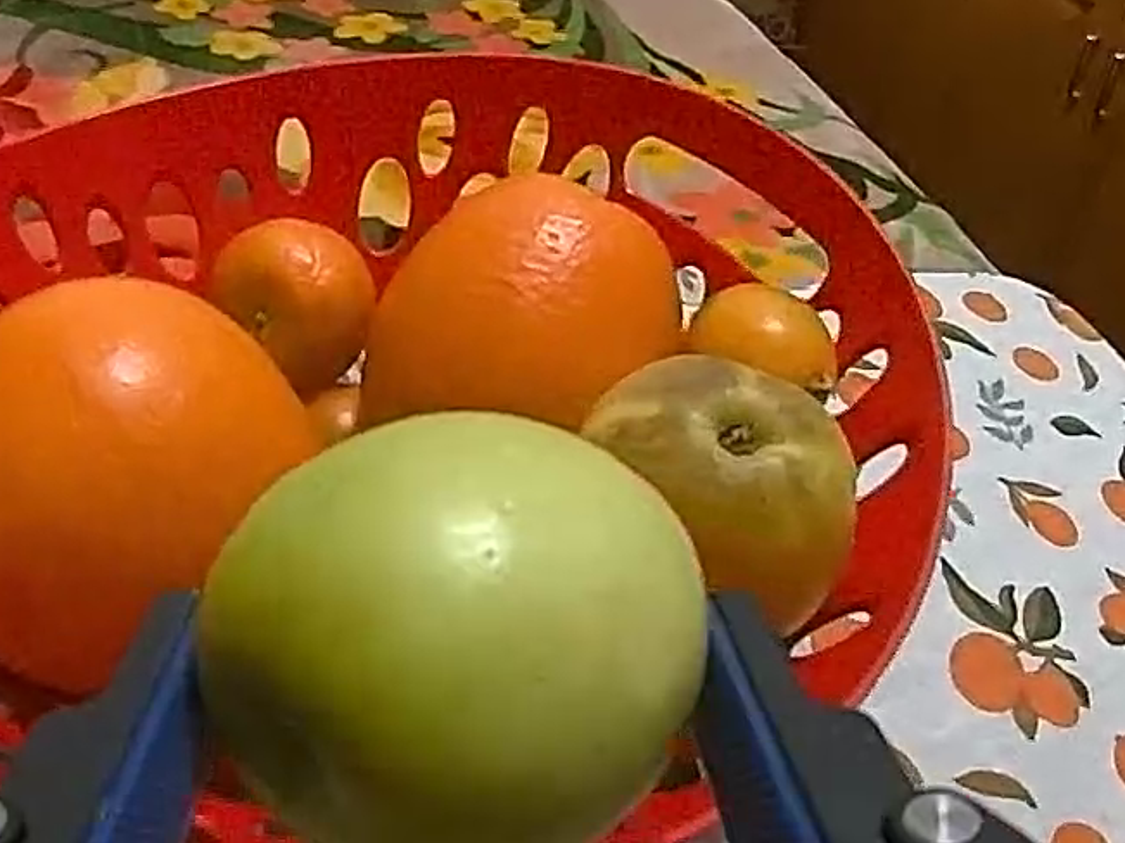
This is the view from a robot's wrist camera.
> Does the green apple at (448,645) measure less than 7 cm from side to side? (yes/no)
Yes
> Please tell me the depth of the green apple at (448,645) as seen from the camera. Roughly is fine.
9 cm
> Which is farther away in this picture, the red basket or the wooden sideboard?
The wooden sideboard
